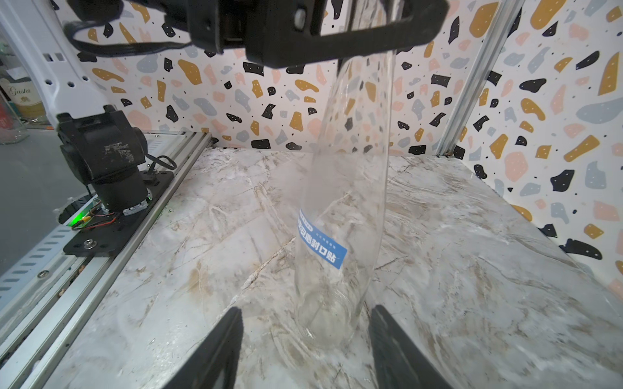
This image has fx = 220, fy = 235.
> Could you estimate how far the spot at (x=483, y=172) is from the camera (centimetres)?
It's 57.4 centimetres away.
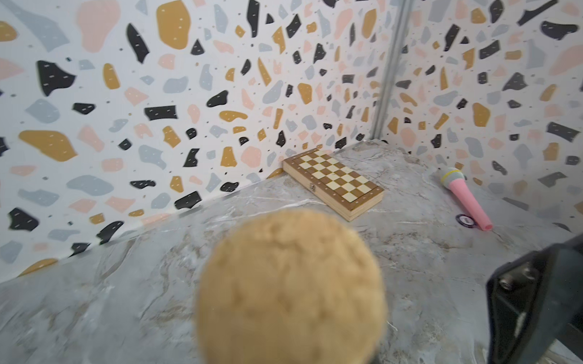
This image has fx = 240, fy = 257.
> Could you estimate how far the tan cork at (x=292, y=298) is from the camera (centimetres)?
It's 6.8 centimetres away.
